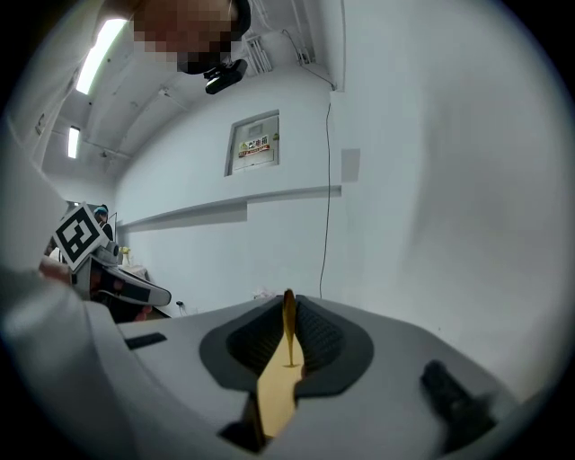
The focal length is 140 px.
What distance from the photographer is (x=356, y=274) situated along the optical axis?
71.3 cm

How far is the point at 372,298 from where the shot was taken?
54.9 centimetres

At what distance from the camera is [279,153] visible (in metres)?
0.883

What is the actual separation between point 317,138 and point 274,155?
0.334 meters

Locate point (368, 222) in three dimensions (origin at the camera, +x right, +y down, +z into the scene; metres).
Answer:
(0.401, -0.037, 0.617)

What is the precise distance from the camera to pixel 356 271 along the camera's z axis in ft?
2.340

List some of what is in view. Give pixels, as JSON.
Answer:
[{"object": "spoon", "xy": [274, 396]}]

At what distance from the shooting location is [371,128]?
412 mm

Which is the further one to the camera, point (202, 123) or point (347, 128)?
point (202, 123)

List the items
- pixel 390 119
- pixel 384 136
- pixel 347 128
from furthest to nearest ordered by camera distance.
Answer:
1. pixel 347 128
2. pixel 384 136
3. pixel 390 119

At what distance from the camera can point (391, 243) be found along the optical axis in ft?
1.297

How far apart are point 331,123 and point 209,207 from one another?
1.246 m

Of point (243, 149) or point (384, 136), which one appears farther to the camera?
point (243, 149)

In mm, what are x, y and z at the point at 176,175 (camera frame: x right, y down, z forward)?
(-1280, -622, 1235)

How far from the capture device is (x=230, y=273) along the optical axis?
1124 millimetres

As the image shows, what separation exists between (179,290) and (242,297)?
1.005m

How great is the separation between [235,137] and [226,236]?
93.1 cm

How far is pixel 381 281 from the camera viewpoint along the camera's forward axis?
46.6 centimetres
